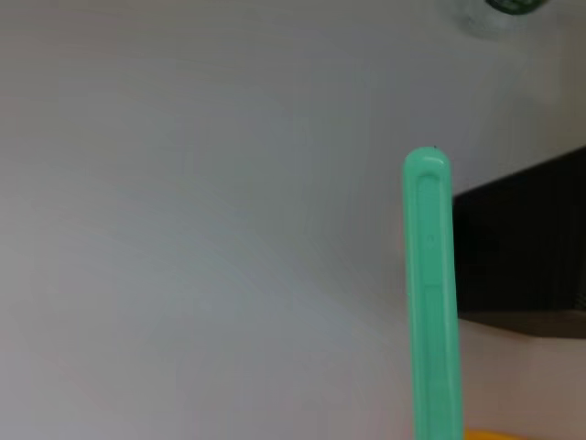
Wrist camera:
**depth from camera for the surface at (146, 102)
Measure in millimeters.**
Approximately 285 millimeters.

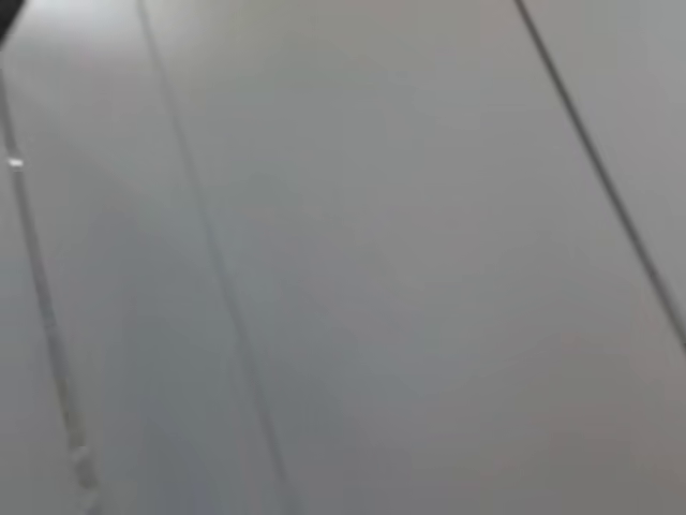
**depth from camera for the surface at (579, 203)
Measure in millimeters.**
Approximately 449 millimeters.

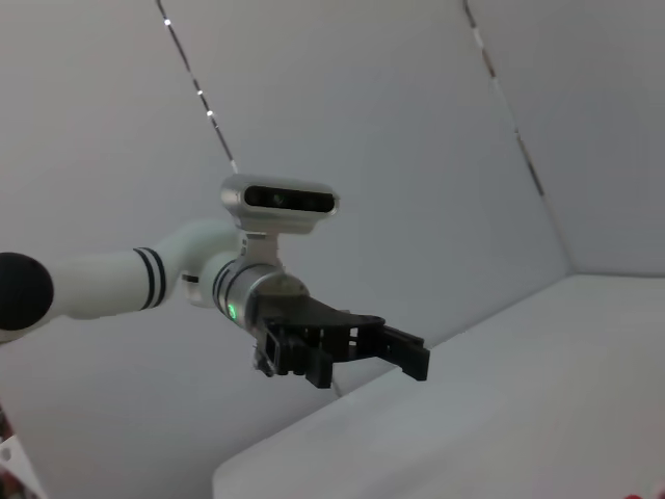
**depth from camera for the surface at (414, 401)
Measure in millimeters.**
Approximately 759 millimeters.

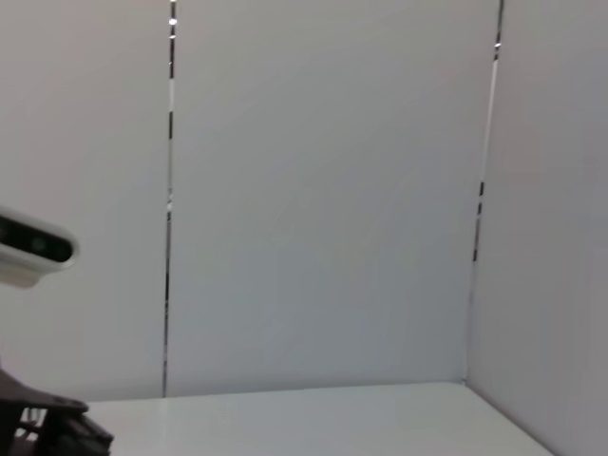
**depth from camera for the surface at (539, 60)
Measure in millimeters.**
Approximately 641 millimeters.

